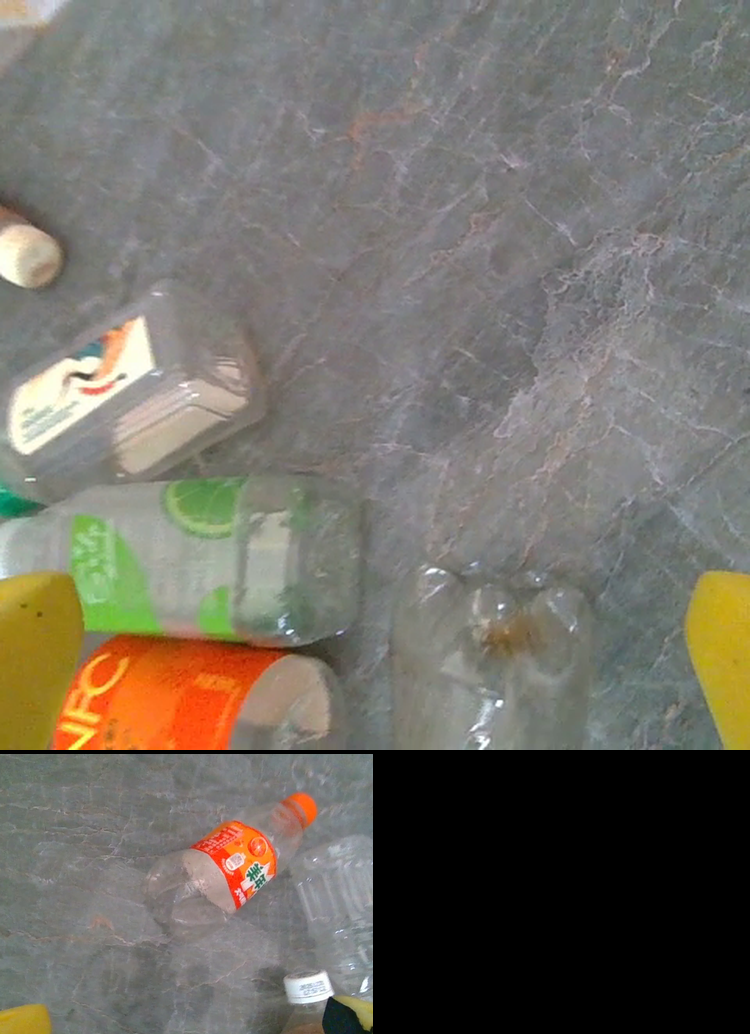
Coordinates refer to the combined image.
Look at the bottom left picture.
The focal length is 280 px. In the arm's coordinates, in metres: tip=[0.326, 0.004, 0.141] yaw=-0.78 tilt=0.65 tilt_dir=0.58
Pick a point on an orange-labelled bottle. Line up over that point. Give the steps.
Orange-labelled bottle: at (232, 867)
Spot straight below the gripper: (161, 980)
Offset right in the image ≈ 0.043 m
Offset up in the image ≈ 0.076 m
Image right, in the arm's axes = (cos(yaw), sin(yaw)) = (cos(-0.78), sin(-0.78)) = (0.711, -0.703)
Image up, in the arm's axes = (-sin(yaw), cos(yaw)) = (0.703, 0.711)
Move = offset right × image right + offset up × image up = 0.043 × (0.711, -0.703) + 0.076 × (0.703, 0.711) = (0.084, 0.024) m
Goal = tip + move = (0.326, 0.004) + (0.084, 0.024) = (0.410, 0.028) m
Length of the move = √(0.084² + 0.024²) = 0.087 m
Already lined up (within 0.02 m)? 0.087 ≥ 0.02, so no
